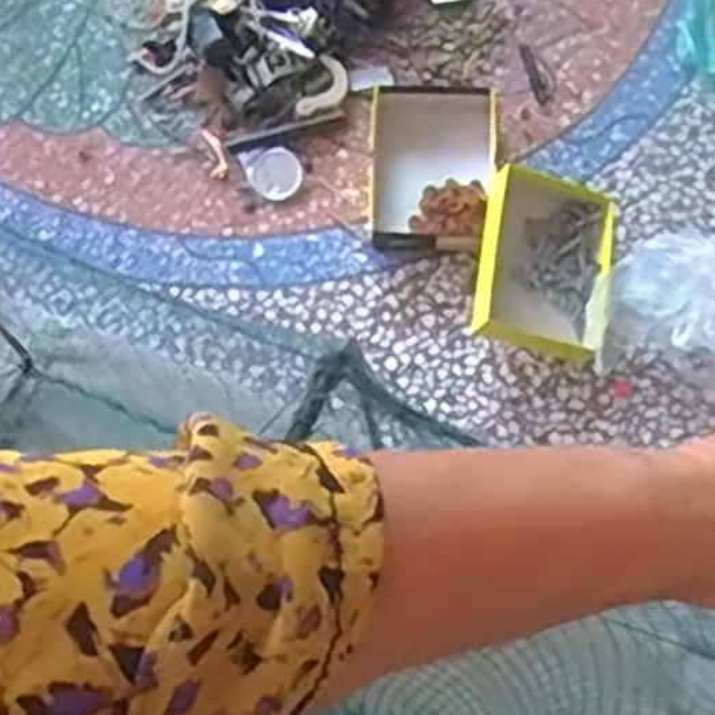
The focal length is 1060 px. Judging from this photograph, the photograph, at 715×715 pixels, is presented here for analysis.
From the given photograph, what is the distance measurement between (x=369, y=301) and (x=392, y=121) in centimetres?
25.3

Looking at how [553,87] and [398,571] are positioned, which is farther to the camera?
[553,87]

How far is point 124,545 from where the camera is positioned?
0.720 feet

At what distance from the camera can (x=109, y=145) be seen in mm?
1447

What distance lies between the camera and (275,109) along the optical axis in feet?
4.706

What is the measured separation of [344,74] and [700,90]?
483mm

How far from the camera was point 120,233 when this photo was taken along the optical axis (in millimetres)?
1407

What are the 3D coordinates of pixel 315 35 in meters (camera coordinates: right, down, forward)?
(-0.055, -0.432, 1.433)

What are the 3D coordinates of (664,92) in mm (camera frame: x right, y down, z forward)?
(418, -361, 1421)

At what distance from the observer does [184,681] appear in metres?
0.218

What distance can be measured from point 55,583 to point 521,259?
115.1 centimetres

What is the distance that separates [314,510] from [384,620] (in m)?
0.030

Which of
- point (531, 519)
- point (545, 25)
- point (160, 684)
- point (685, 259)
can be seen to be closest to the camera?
point (160, 684)

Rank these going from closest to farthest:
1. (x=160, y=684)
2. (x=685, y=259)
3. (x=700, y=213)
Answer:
1. (x=160, y=684)
2. (x=685, y=259)
3. (x=700, y=213)

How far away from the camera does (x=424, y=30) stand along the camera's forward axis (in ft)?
4.860

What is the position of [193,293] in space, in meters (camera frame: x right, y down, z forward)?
(-0.209, -0.082, 1.374)

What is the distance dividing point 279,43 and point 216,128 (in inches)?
5.55

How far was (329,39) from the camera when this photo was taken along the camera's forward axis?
56.94 inches

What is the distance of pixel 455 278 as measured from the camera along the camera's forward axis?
1347 mm

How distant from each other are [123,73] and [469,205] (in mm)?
516

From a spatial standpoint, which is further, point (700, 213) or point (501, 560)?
point (700, 213)

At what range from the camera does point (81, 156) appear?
144.0 cm

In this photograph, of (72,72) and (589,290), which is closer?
(589,290)
